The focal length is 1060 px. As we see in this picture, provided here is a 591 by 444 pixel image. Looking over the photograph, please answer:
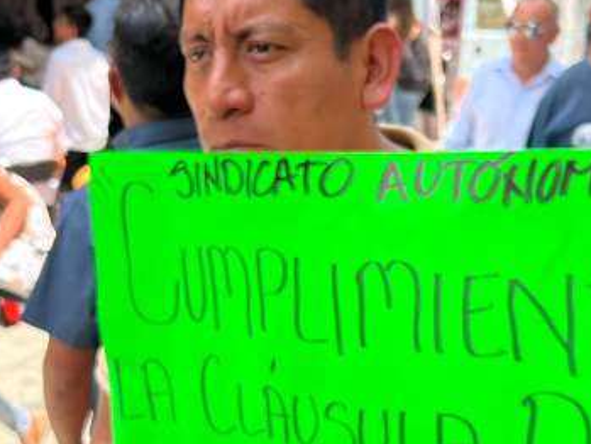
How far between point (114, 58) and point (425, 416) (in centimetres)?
160

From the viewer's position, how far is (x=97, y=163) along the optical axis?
3.84 feet

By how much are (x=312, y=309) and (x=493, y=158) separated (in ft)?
0.79

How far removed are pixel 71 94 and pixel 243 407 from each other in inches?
217

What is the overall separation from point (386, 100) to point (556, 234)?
54cm

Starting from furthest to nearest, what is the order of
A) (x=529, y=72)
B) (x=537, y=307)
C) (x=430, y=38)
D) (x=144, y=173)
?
(x=430, y=38) > (x=529, y=72) > (x=144, y=173) > (x=537, y=307)

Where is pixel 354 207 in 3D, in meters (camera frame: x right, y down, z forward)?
(0.06, -0.01, 1.04)

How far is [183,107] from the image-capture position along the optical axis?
2.37 meters

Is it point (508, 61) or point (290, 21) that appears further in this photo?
point (508, 61)

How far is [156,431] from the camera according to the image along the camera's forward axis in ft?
3.90

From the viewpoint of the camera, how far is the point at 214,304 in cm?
113

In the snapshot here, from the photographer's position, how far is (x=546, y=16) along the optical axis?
491 centimetres

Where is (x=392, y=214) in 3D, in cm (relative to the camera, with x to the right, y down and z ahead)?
(9, -1, 103)

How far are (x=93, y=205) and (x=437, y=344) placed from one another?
42cm

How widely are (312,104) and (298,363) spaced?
0.34 meters

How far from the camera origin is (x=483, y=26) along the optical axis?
33.8ft

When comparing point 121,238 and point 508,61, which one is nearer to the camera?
point 121,238

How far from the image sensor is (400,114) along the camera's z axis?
8189 millimetres

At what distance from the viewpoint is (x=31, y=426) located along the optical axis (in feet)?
14.4

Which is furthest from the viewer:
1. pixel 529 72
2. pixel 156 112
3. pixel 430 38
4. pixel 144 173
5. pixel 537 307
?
pixel 430 38

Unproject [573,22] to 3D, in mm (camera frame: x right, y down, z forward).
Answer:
(2477, -1758, 9734)

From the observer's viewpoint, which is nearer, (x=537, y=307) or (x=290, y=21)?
(x=537, y=307)

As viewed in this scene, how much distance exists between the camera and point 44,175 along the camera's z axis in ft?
17.3
